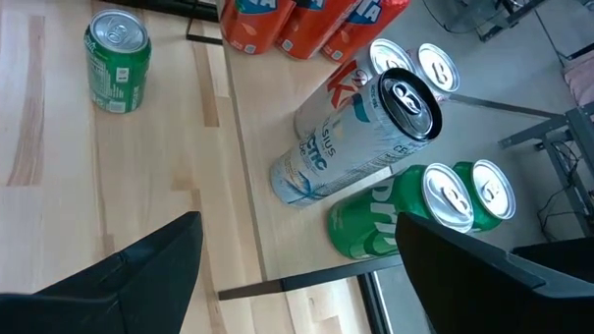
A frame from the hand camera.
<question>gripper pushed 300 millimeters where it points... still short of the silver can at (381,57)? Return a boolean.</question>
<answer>False</answer>
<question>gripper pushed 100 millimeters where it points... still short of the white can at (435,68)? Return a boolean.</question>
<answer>True</answer>
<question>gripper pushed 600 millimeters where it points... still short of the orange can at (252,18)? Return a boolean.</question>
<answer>False</answer>
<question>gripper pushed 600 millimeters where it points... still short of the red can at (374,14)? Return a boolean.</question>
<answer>False</answer>
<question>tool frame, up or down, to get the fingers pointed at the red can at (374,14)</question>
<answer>Up.</answer>
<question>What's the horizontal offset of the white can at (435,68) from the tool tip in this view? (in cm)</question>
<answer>Right 13.8 centimeters.</answer>
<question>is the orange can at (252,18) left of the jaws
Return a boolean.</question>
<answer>True</answer>
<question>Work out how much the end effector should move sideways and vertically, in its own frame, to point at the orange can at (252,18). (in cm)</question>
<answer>Left 3.6 centimeters and up 8.7 centimeters.</answer>
